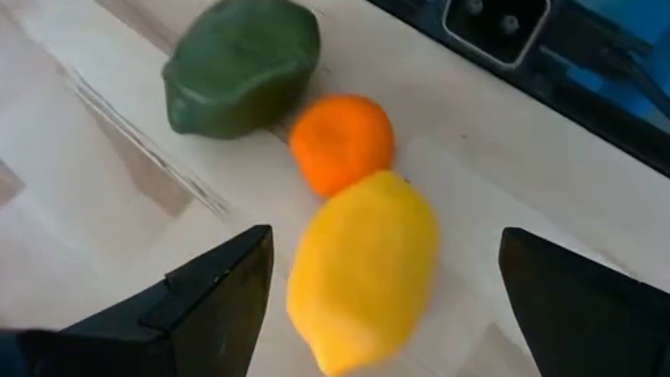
<question>Exercise: find the lateral displacement from the fingertips to the yellow lemon.</question>
<answer>Left by 0.9 cm.</answer>
<question>Looking at the image, is the green avocado situated on the gripper's left or right?</question>
<answer>Left.</answer>
<question>Estimate the left/right move needed to align the gripper with the orange fruit.</question>
<answer>Left by 1.6 cm.</answer>
<question>How far forward, along the gripper's axis, is the yellow lemon from the tips of the jaws?</question>
<answer>Roughly 1.2 cm.</answer>
<question>Along the approach direction, how far must the gripper still advance to reach the green avocado?</question>
<answer>Roughly 7.0 cm.</answer>
<question>How far does the hand have to reach forward to get level with the orange fruit?</question>
<answer>Roughly 6.1 cm.</answer>
